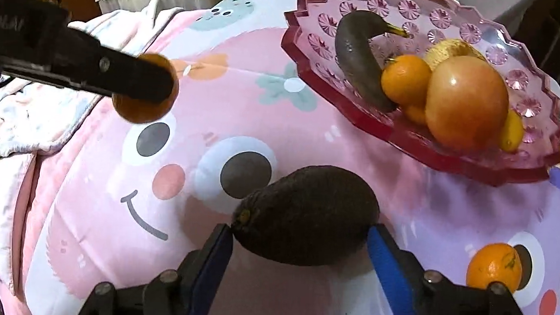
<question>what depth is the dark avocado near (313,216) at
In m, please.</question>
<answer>approximately 0.110 m</answer>
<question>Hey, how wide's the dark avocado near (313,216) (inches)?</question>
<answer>approximately 2.8 in</answer>
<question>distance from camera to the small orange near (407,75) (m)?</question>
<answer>approximately 0.150 m</answer>
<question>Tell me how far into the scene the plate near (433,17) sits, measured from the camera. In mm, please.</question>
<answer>approximately 236 mm</answer>
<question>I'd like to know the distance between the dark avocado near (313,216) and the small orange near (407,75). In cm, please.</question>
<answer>approximately 11.5 cm</answer>
